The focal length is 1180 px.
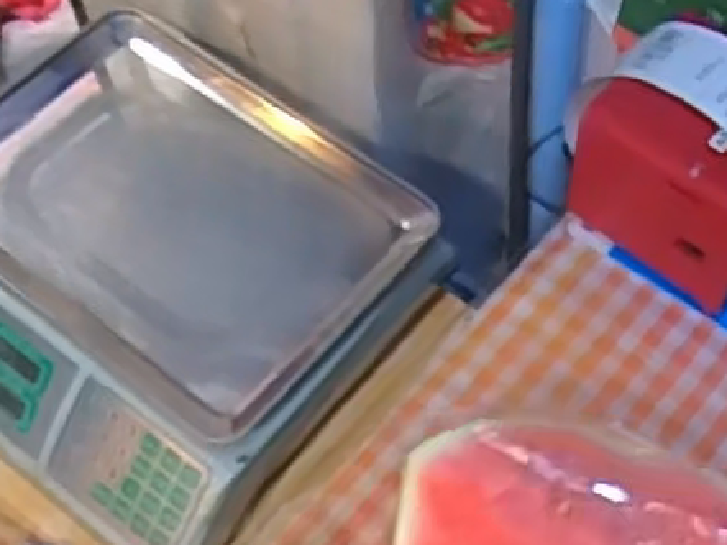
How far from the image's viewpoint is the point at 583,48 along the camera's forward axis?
0.80m

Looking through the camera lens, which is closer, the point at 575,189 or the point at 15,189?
the point at 575,189

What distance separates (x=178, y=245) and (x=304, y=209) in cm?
9.5

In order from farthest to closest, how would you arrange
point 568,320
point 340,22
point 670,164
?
point 340,22
point 568,320
point 670,164

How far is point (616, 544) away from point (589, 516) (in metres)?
0.02

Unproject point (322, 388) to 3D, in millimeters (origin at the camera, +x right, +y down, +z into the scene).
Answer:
(-28, 79, 811)

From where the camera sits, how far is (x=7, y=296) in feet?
2.77

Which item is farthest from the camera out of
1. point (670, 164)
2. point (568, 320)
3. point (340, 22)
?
point (340, 22)

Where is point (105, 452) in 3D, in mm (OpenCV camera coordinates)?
(-175, 122, 814)

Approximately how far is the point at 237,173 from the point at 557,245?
24.8 cm

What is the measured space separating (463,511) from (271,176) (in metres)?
0.39

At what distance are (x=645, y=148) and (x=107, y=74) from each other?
0.44 m

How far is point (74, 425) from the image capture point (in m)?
0.83

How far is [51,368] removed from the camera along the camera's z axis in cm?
83.6

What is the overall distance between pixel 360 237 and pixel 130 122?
0.19 meters

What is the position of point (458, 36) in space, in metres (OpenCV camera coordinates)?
(0.074, -0.183, 0.914)

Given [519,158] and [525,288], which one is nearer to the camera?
[525,288]

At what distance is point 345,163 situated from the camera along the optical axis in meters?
0.89

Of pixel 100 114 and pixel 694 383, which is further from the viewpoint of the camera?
pixel 100 114

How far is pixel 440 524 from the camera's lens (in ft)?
1.83

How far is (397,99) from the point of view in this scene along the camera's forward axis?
887mm

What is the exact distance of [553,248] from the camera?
30.58 inches

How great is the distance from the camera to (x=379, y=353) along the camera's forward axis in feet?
2.89
